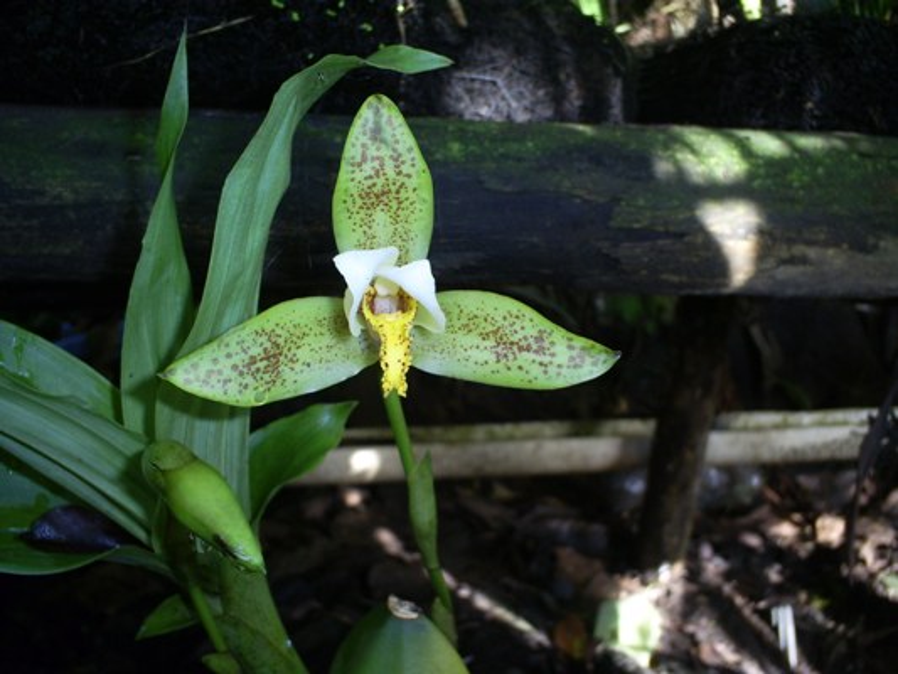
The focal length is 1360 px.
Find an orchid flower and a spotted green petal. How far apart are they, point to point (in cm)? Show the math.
Orchid flower: at (386, 300), depth ~ 35.2 cm
Spotted green petal: at (277, 356), depth ~ 35.1 cm
Difference across the image ~ 3.2 cm
Depth difference = 35.2 - 35.1 = 0.1 cm
Total distance = sqrt(difference across the image**2 + depth difference**2) = sqrt(3.2**2 + 0.1**2) = 3.2 cm
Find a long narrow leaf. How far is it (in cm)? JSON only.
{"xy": [248, 253], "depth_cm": 34.8}
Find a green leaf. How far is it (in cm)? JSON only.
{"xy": [159, 273], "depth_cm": 36.2}
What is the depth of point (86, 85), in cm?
45.2
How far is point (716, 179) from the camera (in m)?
0.437
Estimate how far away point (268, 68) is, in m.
0.464
